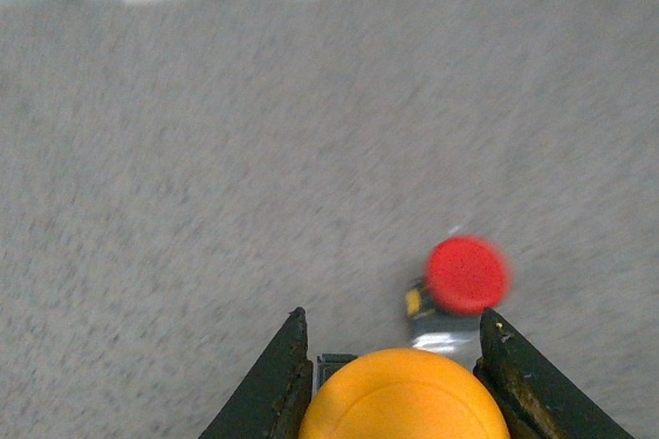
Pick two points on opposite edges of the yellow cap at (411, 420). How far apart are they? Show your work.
Physical span ~ 3.3 cm
Opposite edges: (303, 420), (503, 420)
Span in pixels = 503 - 303 = 200 px
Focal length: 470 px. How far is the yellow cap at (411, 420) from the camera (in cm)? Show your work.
Distance = focal length * physical span / span in pixels = 470 * 3.3 / 200 = 7.8 cm
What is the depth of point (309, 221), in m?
0.306
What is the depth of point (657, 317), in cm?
27.7
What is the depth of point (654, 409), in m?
0.250
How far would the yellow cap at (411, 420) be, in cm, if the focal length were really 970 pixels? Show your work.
Distance = focal length * physical span / span in pixels = 970 * 3.3 / 200 = 16.0 cm
